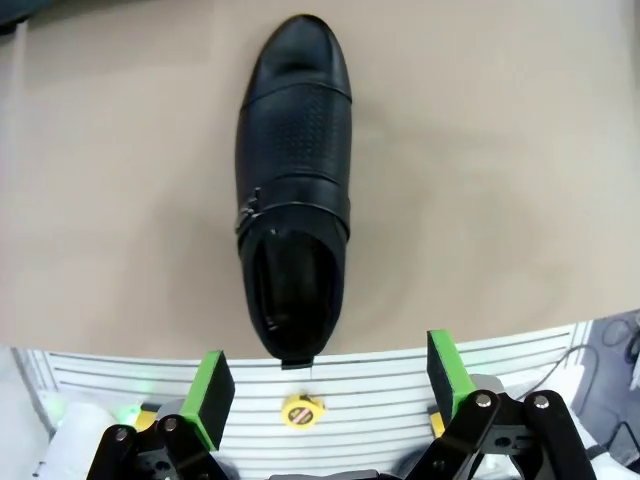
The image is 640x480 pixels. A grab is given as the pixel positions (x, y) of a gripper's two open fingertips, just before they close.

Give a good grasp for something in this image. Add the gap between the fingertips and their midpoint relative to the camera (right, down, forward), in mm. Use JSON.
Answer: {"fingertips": [[275, 407], [330, 406]], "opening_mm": 87, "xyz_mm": [-29, 257, 540]}

